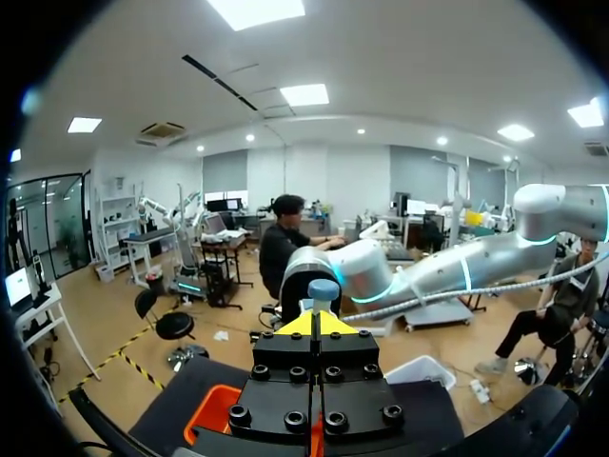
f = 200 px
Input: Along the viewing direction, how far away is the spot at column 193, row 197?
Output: It's about 2719 millimeters away.
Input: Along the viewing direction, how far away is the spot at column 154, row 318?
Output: It's about 1570 millimeters away.
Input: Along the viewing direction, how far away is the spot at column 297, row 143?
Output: It's about 4645 millimeters away.
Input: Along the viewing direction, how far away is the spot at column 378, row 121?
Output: It's about 2931 millimeters away.
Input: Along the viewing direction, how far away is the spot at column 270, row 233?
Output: It's about 1543 millimeters away.
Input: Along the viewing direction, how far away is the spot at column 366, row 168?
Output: It's about 4648 millimeters away.
